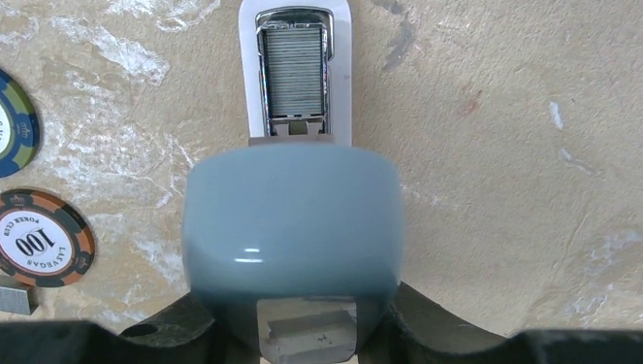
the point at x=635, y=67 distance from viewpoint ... 12 centimetres
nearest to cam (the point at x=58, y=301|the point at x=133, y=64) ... The point at x=133, y=64
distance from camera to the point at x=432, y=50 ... 12 centimetres
